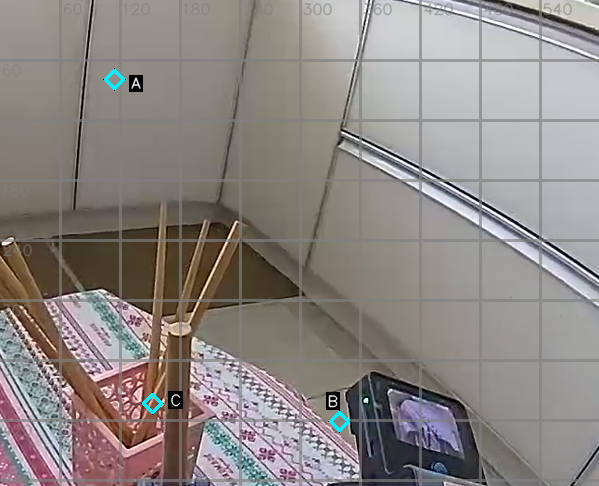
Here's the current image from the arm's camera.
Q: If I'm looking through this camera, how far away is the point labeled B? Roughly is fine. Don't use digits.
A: ninety-seven centimetres
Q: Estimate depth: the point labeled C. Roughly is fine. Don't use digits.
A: thirty-eight centimetres
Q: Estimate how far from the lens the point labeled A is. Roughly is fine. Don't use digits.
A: one hundred twenty-one centimetres
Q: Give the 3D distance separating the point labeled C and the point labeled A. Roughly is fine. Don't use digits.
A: one hundred one centimetres
